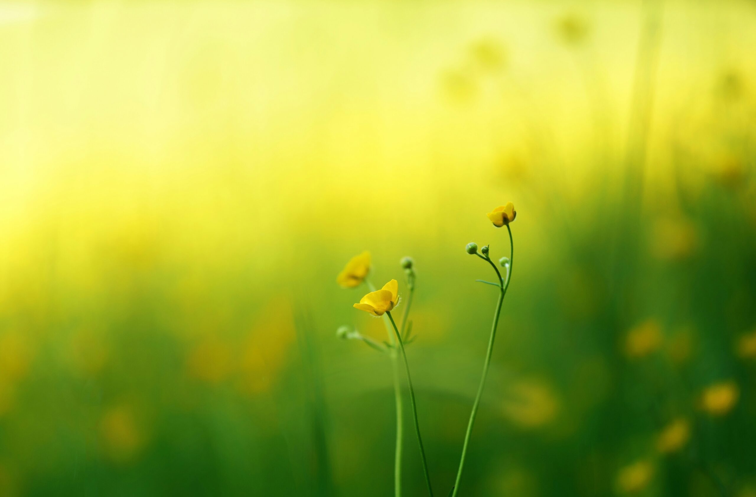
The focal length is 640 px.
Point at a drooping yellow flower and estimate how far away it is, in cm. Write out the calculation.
Pixel: (380, 299)
Edge pixels: (361, 310), (398, 289)
Apparent size = sqrt((398 - 361)^2 + (310 - 289)^2) = 43 px
Real size: about 1.9 cm
Depth = focal length * real size / apparent size = 640 * 1.9 / 43 = 28.3 cm
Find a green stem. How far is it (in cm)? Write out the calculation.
Pixel: (413, 404)
Edge pixels: (389, 312), (432, 496)
Apparent size = sqrt((432 - 389)^2 + (496 - 312)^2) = 189 px
Real size: about 7.5 cm
Depth = focal length * real size / apparent size = 640 * 7.5 / 189 = 25.4 cm
